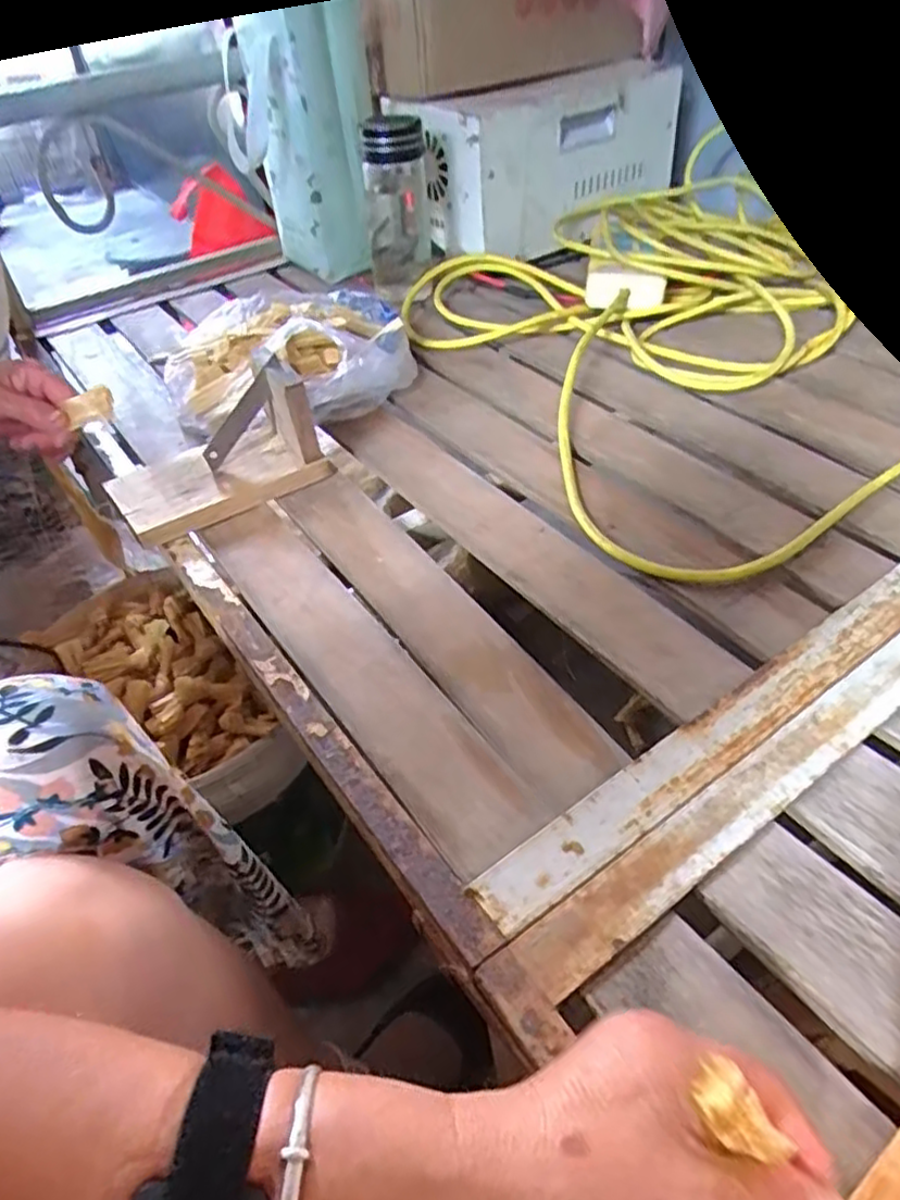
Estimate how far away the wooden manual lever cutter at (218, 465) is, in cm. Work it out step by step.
Edge pixels: (109, 497), (310, 411)
Physical size across the line of sight ~ 17.3 cm
Apparent size = sqrt((310 - 109)**2 + (497 - 411)**2) = 219 px
Focal length ~ 740 px
Distance from the camera = focal length * physical size / apparent size = 740 * 17.3 / 219 = 58.5 cm
